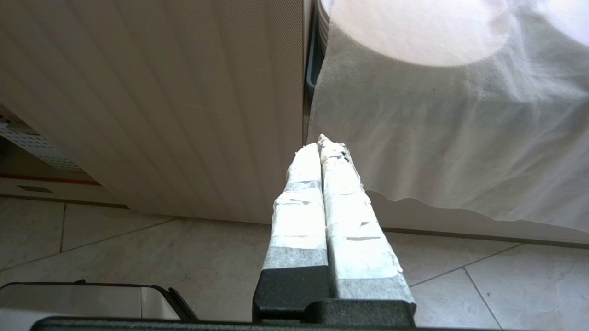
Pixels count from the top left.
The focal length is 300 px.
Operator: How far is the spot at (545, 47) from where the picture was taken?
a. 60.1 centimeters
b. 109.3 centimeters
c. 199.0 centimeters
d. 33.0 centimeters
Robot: d. 33.0 centimeters
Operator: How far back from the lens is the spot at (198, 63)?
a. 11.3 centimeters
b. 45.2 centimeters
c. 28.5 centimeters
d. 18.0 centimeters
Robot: c. 28.5 centimeters
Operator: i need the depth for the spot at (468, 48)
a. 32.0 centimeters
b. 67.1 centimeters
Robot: a. 32.0 centimeters
